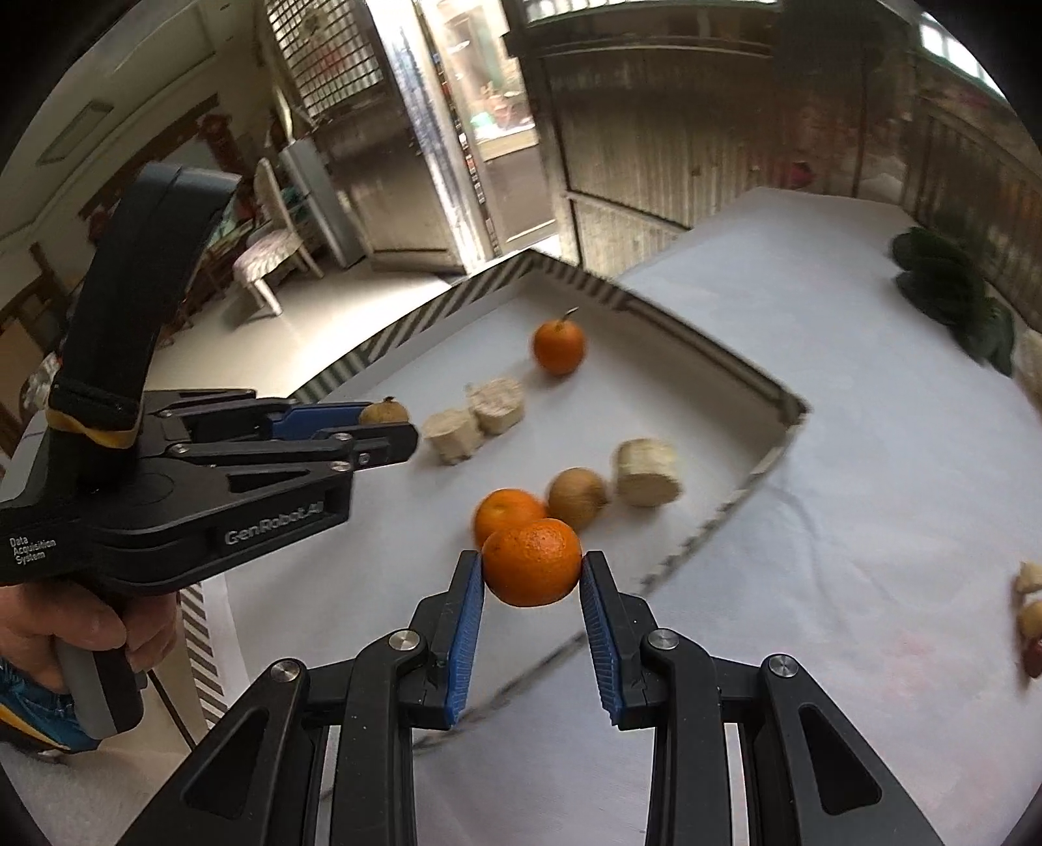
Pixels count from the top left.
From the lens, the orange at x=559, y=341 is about 21.6 cm away.
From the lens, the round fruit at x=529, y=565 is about 11.0 cm away.
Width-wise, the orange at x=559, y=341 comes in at 3.1 cm.
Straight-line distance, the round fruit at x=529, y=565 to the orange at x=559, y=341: 14.3 cm.
